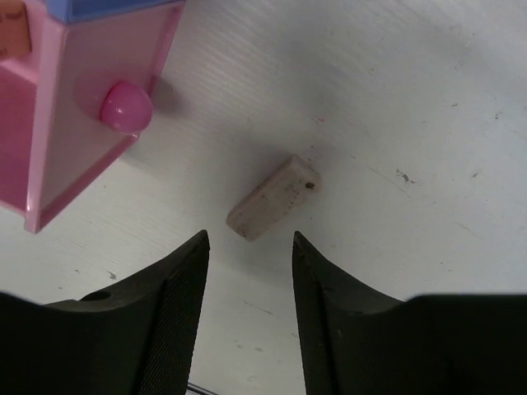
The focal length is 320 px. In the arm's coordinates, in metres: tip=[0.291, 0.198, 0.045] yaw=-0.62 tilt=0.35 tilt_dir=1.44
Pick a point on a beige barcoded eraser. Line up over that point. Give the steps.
Beige barcoded eraser: at (290, 185)
Spot straight below the gripper: (259, 210)
Gap right in the image ≈ 0.016 m
Gap up in the image ≈ 0.016 m
Image right, in the arm's axes = (cos(yaw), sin(yaw)) = (cos(-0.62), sin(-0.62)) = (0.814, -0.581)
Image up, in the arm's axes = (-sin(yaw), cos(yaw)) = (0.581, 0.814)
Move = gap right × image right + gap up × image up = 0.016 × (0.814, -0.581) + 0.016 × (0.581, 0.814) = (0.022, 0.004) m
New position = tip + move = (0.291, 0.198) + (0.022, 0.004) = (0.313, 0.202) m
Distance to move = √(0.022² + 0.004²) = 0.022 m
Already lined up (within 0.02 m)? 0.022 ≥ 0.02, so no
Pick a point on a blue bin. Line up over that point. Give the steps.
Blue bin: at (70, 11)
Spot straight below the gripper: (259, 210)
Gap right in the image ≈ -0.028 m
Gap up in the image ≈ 0.092 m
Image right, in the arm's axes = (cos(yaw), sin(yaw)) = (cos(-0.62), sin(-0.62)) = (0.814, -0.581)
Image up, in the arm's axes = (-sin(yaw), cos(yaw)) = (0.581, 0.814)
Move = gap right × image right + gap up × image up = -0.028 × (0.814, -0.581) + 0.092 × (0.581, 0.814) = (0.031, 0.091) m
New position = tip + move = (0.291, 0.198) + (0.031, 0.091) = (0.322, 0.289) m
Distance to move = √(0.031² + 0.091²) = 0.096 m
Already lined up (within 0.02 m)? 0.096 ≥ 0.02, so no
